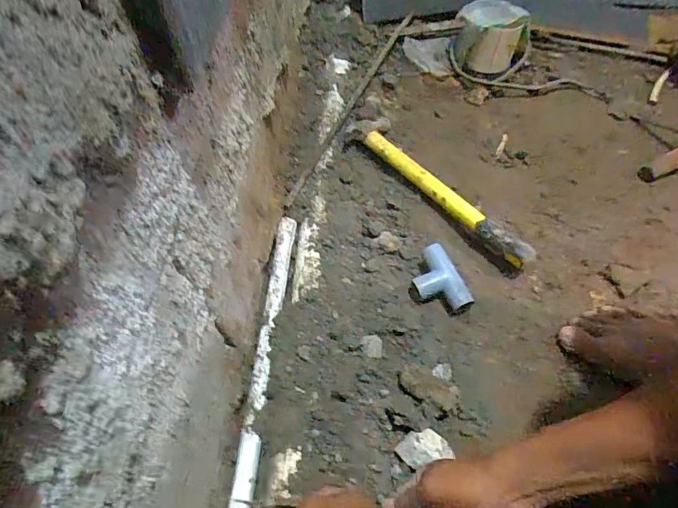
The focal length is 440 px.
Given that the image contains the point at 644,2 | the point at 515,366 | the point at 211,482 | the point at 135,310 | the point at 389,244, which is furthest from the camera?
the point at 644,2

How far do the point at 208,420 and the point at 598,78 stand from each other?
0.853 m

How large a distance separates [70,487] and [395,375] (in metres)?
0.334

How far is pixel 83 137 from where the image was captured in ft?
0.708

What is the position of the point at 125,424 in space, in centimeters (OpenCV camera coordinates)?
(-13.8, 11.0, 28.3)

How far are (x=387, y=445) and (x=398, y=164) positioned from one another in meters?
0.388

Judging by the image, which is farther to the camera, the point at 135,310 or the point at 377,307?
the point at 377,307

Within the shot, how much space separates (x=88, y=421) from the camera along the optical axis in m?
0.247

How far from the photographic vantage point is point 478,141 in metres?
0.740

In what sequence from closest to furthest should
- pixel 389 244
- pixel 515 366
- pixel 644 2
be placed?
1. pixel 515 366
2. pixel 389 244
3. pixel 644 2

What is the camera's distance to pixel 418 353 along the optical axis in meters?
0.513

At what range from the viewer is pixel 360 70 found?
83.5 cm

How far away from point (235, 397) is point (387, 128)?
48.3cm

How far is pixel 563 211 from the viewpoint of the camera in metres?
0.637

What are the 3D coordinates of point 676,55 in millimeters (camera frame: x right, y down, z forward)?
(586, -345, 764)

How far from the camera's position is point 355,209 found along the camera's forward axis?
0.644 meters

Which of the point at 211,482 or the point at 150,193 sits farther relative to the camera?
the point at 211,482

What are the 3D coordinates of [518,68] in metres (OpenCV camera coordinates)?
(0.329, -0.340, 0.804)

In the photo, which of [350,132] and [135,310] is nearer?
[135,310]

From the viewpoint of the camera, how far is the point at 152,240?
0.316m

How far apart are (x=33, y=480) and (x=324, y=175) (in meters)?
0.536

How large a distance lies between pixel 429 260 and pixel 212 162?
0.286 metres

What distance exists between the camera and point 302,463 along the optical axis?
1.506 feet
